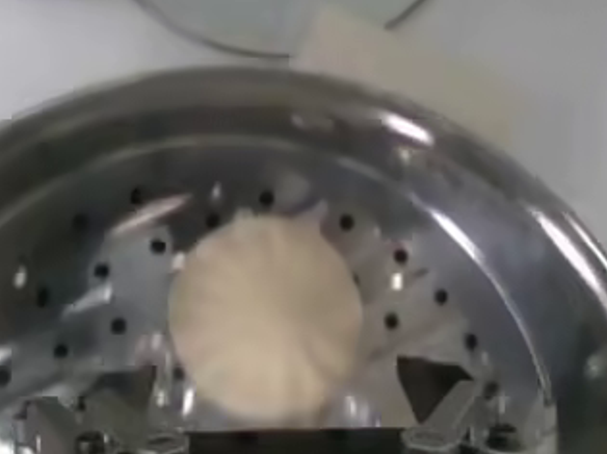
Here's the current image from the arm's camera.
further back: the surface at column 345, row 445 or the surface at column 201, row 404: the surface at column 201, row 404
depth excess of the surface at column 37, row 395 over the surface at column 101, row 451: 9.9 centimetres
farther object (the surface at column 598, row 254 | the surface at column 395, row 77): the surface at column 395, row 77
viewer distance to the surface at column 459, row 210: 25.7 centimetres
